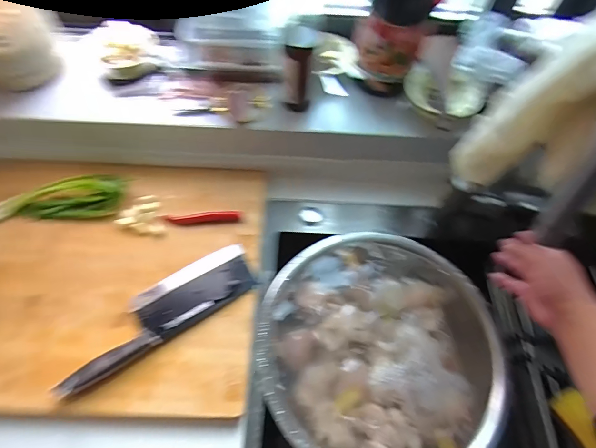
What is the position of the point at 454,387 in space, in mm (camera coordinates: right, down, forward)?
(232, 242, 516)

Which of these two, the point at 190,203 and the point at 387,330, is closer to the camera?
the point at 387,330

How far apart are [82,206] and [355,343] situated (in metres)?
0.510

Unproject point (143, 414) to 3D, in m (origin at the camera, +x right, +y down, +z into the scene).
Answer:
(-0.203, 0.250, 0.457)

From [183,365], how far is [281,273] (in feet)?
0.649

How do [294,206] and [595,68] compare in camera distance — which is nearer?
[595,68]

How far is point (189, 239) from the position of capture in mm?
583

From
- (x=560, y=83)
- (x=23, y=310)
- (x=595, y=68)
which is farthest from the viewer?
(x=23, y=310)

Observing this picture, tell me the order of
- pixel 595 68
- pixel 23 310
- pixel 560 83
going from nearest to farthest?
pixel 595 68 → pixel 560 83 → pixel 23 310

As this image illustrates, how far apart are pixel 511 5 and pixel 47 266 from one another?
0.882m

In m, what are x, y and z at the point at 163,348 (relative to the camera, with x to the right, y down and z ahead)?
(-0.189, 0.175, 0.488)

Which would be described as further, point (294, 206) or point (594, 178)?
point (294, 206)

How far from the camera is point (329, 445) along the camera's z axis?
49.6 centimetres

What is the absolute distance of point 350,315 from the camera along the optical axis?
556mm

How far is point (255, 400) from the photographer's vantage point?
1.578ft

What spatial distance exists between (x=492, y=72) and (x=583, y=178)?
0.324 metres

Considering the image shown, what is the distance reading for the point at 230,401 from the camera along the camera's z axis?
1.531 feet

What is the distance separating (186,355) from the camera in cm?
48.9

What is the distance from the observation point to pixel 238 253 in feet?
1.895

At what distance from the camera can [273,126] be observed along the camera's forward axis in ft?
1.995

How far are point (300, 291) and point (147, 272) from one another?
9.74 inches

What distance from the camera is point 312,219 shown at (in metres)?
0.634

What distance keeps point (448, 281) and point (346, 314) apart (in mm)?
187
